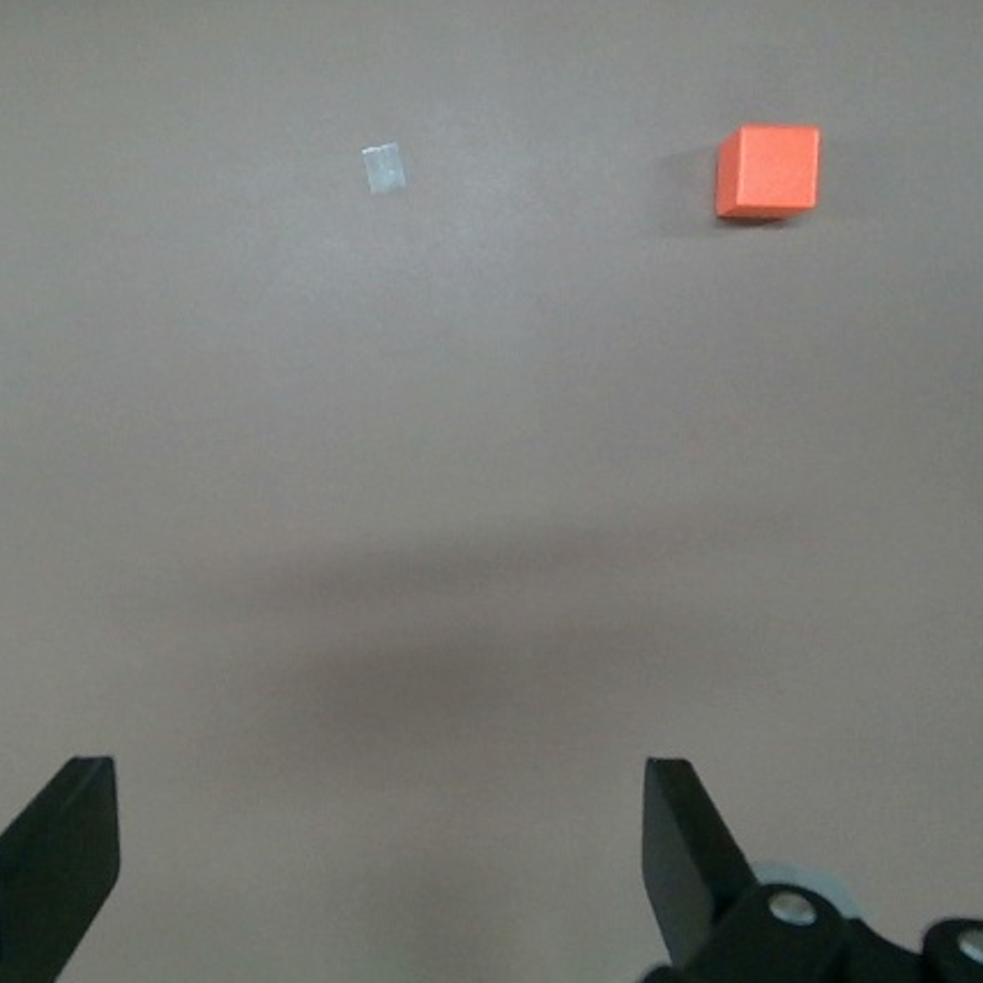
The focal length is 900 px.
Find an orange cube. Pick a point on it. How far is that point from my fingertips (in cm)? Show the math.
Where the fingertips would meet: at (384, 777), depth ≈ 16.4 cm
Orange cube: at (772, 176), depth ≈ 54.1 cm
Forward = object depth − fingertip depth = 54.1 − 16.4 = 37.7 cm
Right of the fingertips ≈ 21.3 cm
Down from the fingertips ≈ -22.3 cm
Distance = √(forward² + right² + down²) = √(37.7² + 21.3² + (-22.3)²) = 48.7 cm
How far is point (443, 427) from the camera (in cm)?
61.5
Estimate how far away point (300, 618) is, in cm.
63.4
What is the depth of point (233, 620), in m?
0.635
